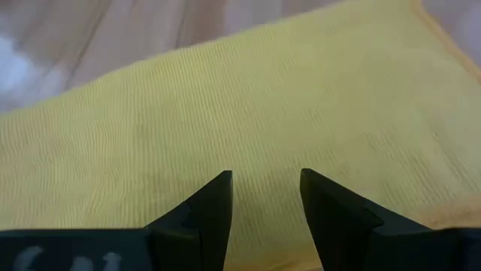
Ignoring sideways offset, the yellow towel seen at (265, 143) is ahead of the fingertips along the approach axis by 2.4 centimetres.
